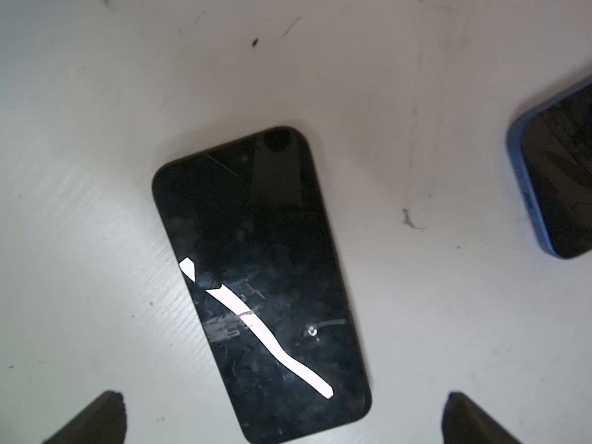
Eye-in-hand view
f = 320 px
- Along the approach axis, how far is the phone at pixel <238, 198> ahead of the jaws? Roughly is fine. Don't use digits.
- Seventy-one millimetres.
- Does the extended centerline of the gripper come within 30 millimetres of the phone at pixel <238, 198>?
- No.
